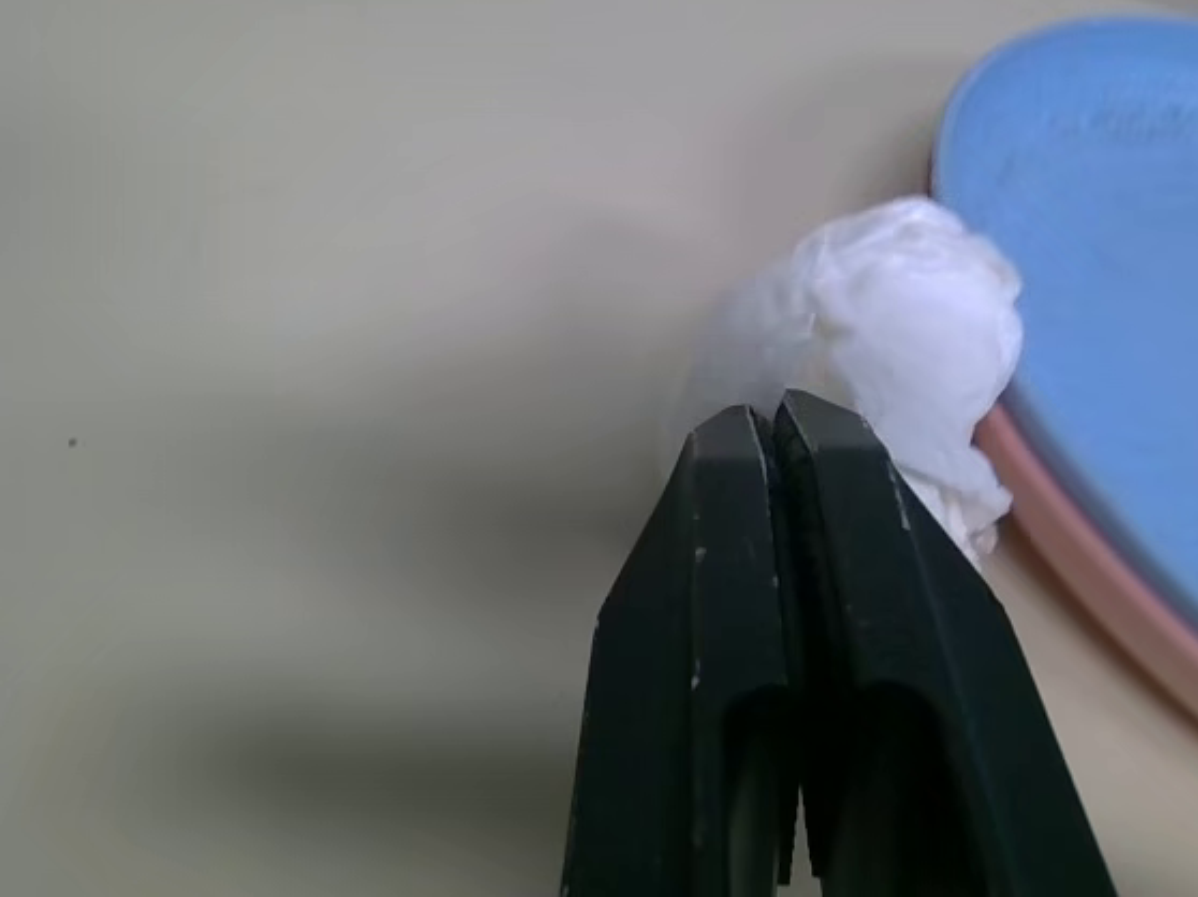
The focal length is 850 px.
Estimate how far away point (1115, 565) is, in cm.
12.2
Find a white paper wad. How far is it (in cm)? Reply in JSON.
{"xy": [904, 348], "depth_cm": 10.6}
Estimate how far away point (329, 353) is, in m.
0.14
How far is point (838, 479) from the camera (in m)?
0.07
